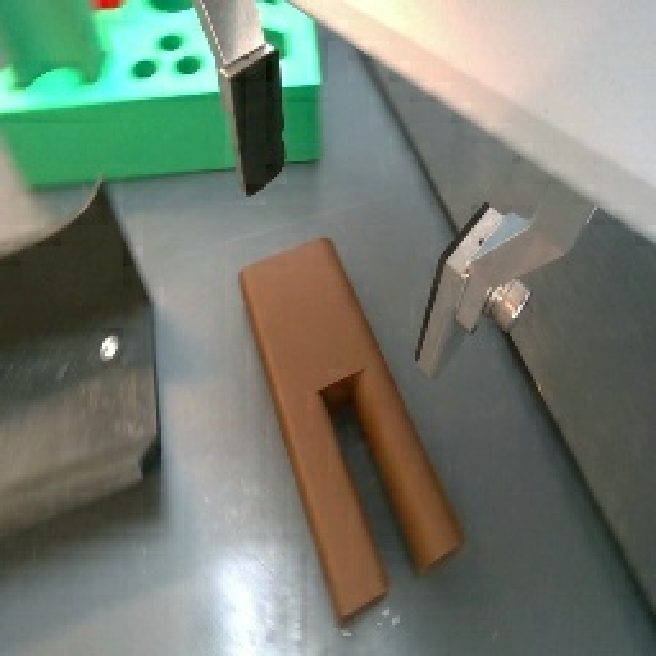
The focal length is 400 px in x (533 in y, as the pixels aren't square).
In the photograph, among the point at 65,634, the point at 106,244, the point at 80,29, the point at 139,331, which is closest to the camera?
the point at 65,634

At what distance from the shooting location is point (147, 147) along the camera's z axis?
0.295 meters

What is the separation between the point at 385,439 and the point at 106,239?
0.546 ft

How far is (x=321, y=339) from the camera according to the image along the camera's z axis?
0.708 feet

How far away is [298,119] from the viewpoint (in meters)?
0.294

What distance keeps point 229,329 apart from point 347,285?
0.076 metres

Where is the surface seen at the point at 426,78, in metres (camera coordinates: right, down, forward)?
(0.020, -0.036, 0.076)

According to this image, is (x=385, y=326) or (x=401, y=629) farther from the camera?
(x=385, y=326)

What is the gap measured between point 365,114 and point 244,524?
0.272 m

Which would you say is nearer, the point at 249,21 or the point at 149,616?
the point at 249,21

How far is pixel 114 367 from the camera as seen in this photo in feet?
0.748

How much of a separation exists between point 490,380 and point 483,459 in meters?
0.039

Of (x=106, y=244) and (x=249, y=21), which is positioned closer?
(x=249, y=21)

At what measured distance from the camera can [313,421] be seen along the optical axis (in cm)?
19.5

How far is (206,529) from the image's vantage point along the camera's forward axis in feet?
0.643

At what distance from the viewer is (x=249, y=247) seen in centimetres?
27.9

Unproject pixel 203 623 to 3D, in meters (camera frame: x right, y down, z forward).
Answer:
(-0.052, 0.099, 0.178)

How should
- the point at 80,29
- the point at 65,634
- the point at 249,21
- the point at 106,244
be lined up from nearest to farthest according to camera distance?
the point at 249,21 < the point at 65,634 < the point at 106,244 < the point at 80,29

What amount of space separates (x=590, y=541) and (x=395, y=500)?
0.098 meters

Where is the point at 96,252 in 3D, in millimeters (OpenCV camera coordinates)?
(-122, -31, 216)

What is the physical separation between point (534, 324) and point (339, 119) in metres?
0.207

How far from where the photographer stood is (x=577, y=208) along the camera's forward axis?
82 mm

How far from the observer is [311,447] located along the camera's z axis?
189 mm
